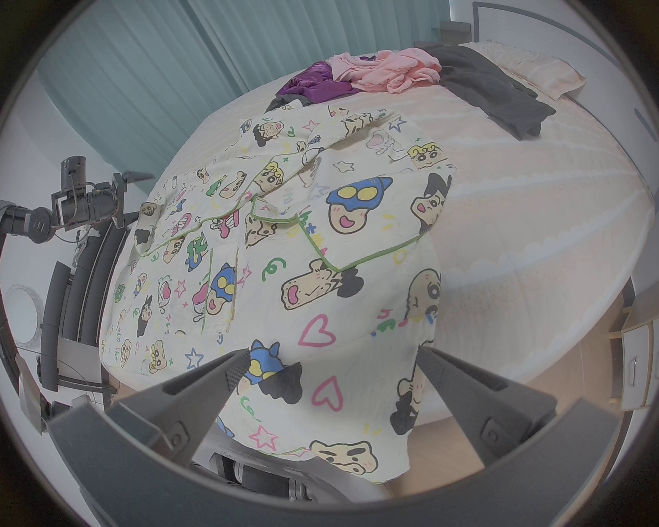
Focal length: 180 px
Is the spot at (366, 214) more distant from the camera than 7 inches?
No.
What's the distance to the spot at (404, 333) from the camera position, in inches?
3.8
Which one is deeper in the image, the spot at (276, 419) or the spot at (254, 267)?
spot at (254, 267)
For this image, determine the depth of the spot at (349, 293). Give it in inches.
4.6
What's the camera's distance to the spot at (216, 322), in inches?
5.4
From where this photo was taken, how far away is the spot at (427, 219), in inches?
4.8
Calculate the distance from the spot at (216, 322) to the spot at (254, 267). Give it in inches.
2.4
